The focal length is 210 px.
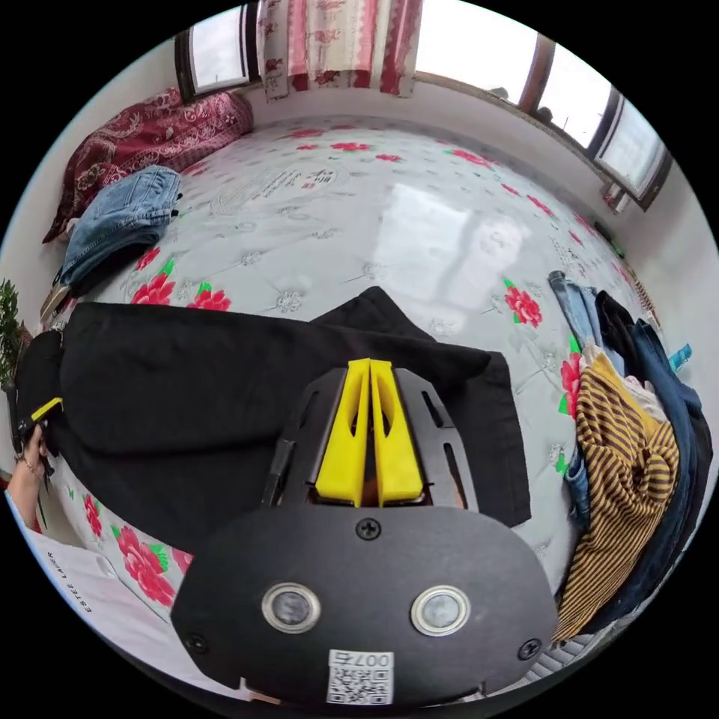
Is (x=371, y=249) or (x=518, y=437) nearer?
(x=518, y=437)

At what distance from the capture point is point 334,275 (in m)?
0.29

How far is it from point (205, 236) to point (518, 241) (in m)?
0.72

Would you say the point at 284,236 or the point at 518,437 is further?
the point at 284,236

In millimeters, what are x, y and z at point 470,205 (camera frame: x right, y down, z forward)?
(283, -418, 408)

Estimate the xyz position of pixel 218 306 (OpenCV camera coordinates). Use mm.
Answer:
(-213, -90, 265)

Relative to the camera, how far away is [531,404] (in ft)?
0.79

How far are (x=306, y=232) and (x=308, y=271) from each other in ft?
0.34

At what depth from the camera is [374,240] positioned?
32.1cm

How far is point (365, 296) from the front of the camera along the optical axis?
271 mm

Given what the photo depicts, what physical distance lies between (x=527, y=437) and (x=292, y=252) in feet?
1.46

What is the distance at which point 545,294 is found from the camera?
12.59 inches

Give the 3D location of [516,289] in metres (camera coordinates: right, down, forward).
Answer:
(0.285, -0.143, 0.311)

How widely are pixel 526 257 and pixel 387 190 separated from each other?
1.184ft

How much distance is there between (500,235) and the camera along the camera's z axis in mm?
371

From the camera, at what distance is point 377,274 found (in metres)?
0.29

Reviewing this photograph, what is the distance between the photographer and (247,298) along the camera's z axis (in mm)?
271

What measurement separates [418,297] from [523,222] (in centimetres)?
54.1

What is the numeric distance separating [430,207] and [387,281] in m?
0.27

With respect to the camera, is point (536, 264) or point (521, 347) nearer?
point (521, 347)

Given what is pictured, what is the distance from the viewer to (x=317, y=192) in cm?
38.1
